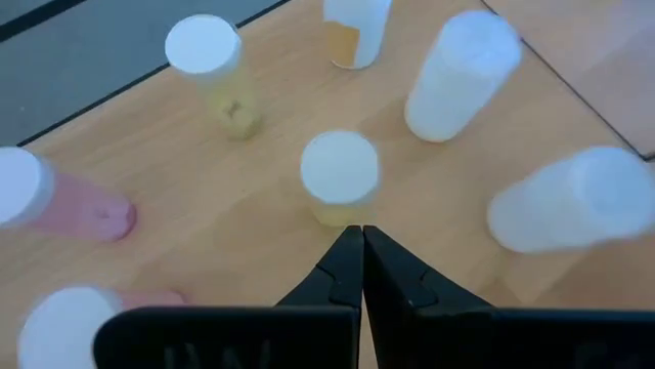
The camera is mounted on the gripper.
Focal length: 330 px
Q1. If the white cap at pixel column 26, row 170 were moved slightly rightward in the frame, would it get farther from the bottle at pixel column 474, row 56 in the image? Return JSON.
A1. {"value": "no"}

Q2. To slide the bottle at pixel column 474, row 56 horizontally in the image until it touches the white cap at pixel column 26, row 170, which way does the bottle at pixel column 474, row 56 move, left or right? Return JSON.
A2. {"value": "left"}

